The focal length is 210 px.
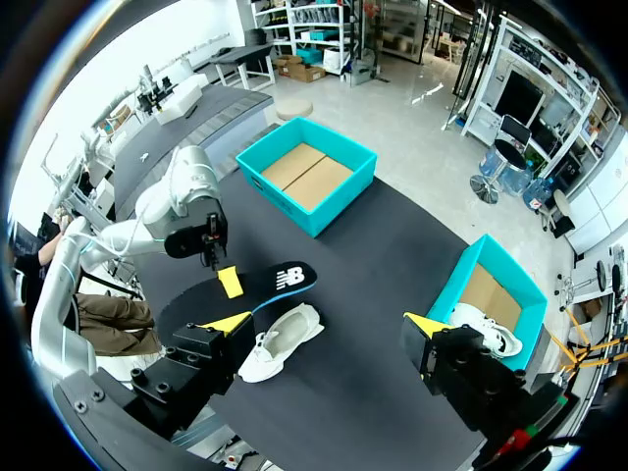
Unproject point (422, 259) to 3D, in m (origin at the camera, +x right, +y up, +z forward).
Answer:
(0.288, -0.055, 0.593)

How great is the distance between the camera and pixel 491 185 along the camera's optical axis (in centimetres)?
158.6

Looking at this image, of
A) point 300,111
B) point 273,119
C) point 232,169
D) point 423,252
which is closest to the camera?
point 423,252

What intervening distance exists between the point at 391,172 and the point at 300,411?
6.024 ft

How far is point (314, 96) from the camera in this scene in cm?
236.7

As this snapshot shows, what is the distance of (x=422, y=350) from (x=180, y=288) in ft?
2.52

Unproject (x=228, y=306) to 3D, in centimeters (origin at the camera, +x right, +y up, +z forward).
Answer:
(-13.3, -8.6, 23.9)

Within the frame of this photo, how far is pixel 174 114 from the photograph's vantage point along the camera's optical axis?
42.81 inches

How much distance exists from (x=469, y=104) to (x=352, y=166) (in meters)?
2.95

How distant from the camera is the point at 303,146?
79.5 centimetres

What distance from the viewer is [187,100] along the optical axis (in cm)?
111.9

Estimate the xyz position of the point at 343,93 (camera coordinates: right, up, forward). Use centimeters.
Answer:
(20.5, 209.9, 237.8)

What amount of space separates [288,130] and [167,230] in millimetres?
621

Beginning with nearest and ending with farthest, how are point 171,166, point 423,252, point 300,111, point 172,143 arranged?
1. point 171,166
2. point 423,252
3. point 172,143
4. point 300,111

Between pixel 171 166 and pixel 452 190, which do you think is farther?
pixel 452 190

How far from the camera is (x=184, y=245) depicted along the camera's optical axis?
26.9cm

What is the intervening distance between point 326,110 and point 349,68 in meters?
1.10

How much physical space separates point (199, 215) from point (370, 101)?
2809 mm

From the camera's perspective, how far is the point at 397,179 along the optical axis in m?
1.72

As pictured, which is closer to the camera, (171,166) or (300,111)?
(171,166)

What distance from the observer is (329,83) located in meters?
2.55

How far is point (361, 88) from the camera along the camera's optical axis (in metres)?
2.44

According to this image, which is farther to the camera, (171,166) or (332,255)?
(332,255)
